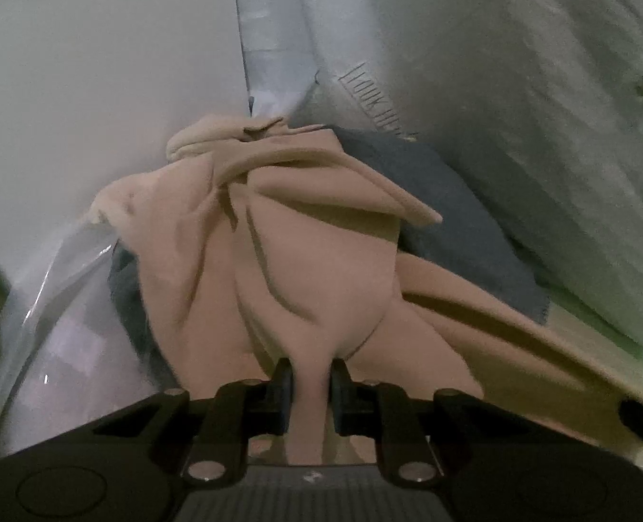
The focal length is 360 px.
Measured point to point, the spot at pixel <126, 398> and the white panel located at <73, 127> are 27 centimetres apart.
The distance between the camera and the white panel located at <73, 127> comes out to 28 centimetres.
The spot at pixel <79, 327> lies at a distance from the spot at pixel <587, 231> of about 54 centimetres.
Comparing the spot at pixel <79, 327> with the spot at pixel <496, 172>, the object at greater depth is the spot at pixel <496, 172>.
The z-distance from the camera to the spot at pixel <587, 231> is 33 centimetres.
From the viewpoint of this photo, the spot at pixel <59, 191> is 28 centimetres away.
From the lens, the spot at pixel <587, 301> is about 39 centimetres away.
The spot at pixel <284, 22> has a depth from the camera of 42 centimetres.
